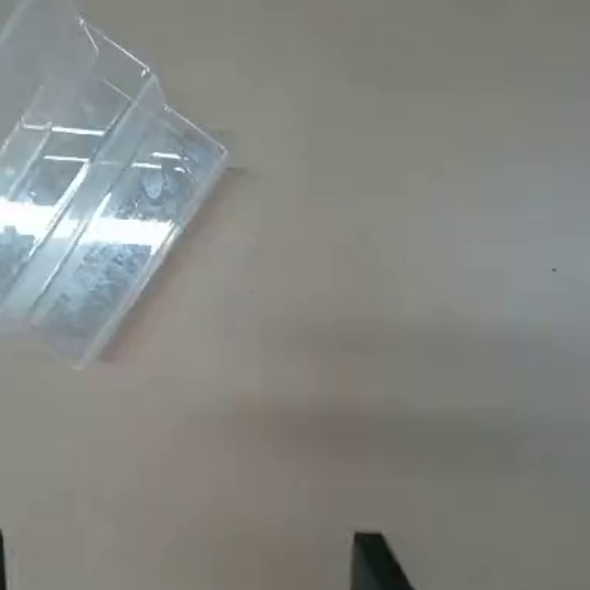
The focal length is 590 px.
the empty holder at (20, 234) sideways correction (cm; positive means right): -14.8
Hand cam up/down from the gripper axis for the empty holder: up
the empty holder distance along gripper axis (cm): 32.0
